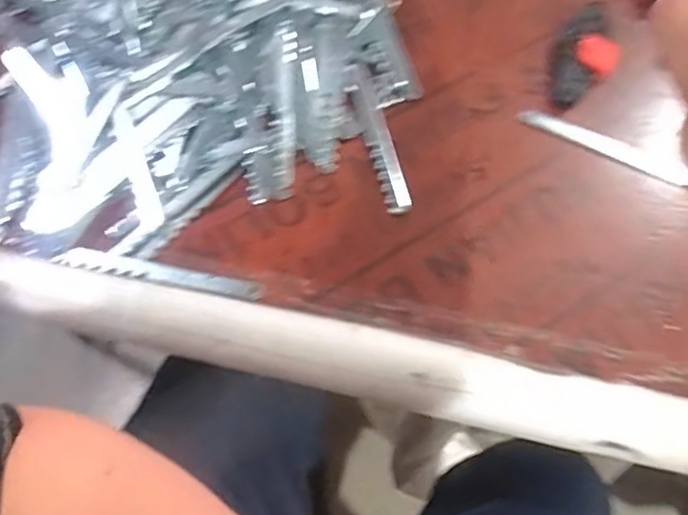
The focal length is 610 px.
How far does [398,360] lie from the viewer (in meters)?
0.408

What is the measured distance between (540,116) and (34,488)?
0.453m

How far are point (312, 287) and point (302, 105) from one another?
16.1 centimetres

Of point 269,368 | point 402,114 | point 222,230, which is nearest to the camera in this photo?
point 269,368

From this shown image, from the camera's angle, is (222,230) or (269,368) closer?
(269,368)

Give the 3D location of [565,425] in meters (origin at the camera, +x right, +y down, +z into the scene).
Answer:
(0.146, 0.110, 0.398)

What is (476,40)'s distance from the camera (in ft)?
1.807

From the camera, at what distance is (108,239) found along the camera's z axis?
0.449m

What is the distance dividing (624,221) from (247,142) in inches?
11.85

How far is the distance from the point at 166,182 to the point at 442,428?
48.5cm

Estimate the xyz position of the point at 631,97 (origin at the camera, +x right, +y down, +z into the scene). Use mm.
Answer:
(242, -135, 509)

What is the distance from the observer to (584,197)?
0.480 metres

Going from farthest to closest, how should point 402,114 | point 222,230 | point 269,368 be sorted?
point 402,114
point 222,230
point 269,368

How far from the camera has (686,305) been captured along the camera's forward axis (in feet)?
1.432

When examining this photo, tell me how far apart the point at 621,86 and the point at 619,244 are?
151 millimetres

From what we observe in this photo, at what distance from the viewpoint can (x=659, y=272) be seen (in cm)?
44.6

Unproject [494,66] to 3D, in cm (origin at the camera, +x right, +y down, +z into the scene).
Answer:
(13.4, -17.0, 53.8)

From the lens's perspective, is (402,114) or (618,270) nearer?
(618,270)

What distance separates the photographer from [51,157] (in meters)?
0.479

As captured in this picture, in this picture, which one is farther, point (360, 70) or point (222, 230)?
point (360, 70)

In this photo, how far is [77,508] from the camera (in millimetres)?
240

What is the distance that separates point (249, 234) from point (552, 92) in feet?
0.948

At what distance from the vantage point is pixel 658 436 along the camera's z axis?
1.293 feet
